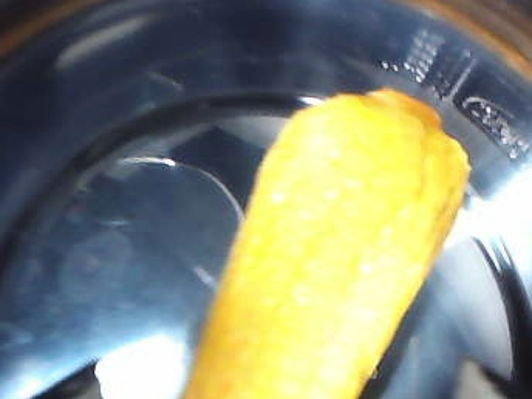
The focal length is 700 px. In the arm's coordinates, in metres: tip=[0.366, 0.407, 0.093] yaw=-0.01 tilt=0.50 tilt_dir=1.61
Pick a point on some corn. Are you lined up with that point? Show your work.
Corn: at (296, 367)
Going straight down, the gripper lands at: (284, 377)
Gap right in the image ≈ 0.002 m
Gap up in the image ≈ 0.002 m
Image right, in the arm's axes = (cos(yaw), sin(yaw)) = (cos(-0.01), sin(-0.01)) = (1.000, -0.010)
Image up, in the arm's axes = (-sin(yaw), cos(yaw)) = (0.010, 1.000)
Move = gap right × image right + gap up × image up = 0.002 × (1.000, -0.010) + 0.002 × (0.010, 1.000) = (0.002, 0.002) m
Target = tip + move = (0.366, 0.407) + (0.002, 0.002) = (0.368, 0.409) m
Length of the move = √(0.002² + 0.002²) = 0.003 m
Lined up (within 0.02 m)? 0.003 < 0.02, so yes
